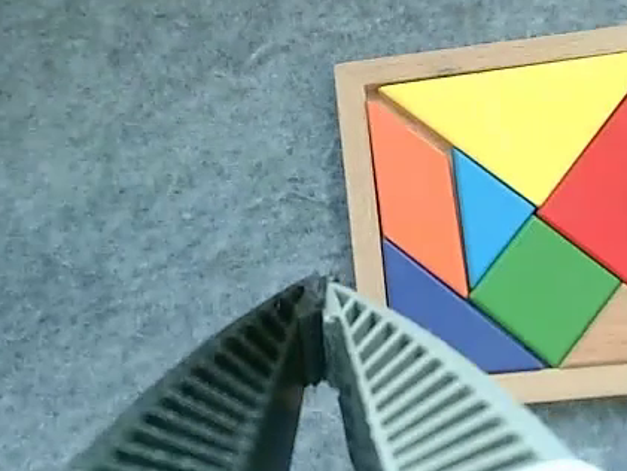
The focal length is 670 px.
1. Give me the range from the camera to pixel (177, 84).
about 25.8 cm
2. Pixel (230, 173) and pixel (177, 84): distance?
about 4.1 cm
3. How far would I have to move to get from pixel (167, 100) to pixel (346, 146) in a straight line?
about 7.3 cm
4. Pixel (230, 173) — depth?
about 25.0 cm
5. Find the depth of pixel (301, 131).
about 24.8 cm
6. what depth is pixel (167, 100) at
about 25.7 cm
7. Depth reading at pixel (346, 146)?
about 23.5 cm
8. I want to know how far pixel (309, 133) is from the camera.
about 24.7 cm
